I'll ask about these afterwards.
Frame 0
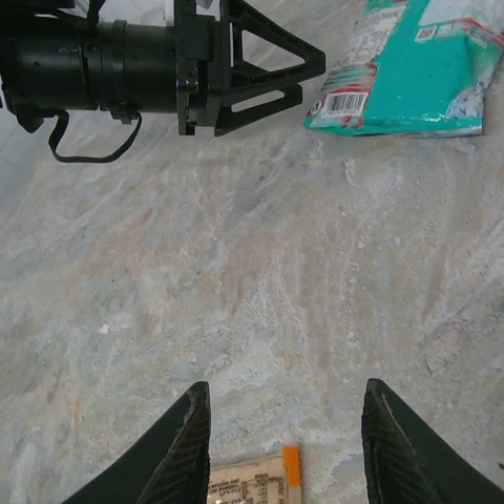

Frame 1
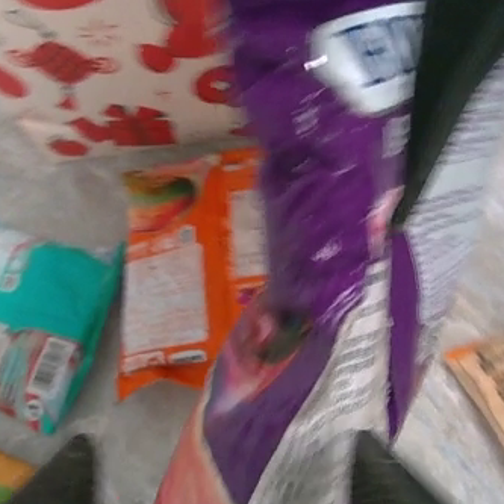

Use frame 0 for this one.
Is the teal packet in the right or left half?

right

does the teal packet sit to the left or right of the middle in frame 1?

left

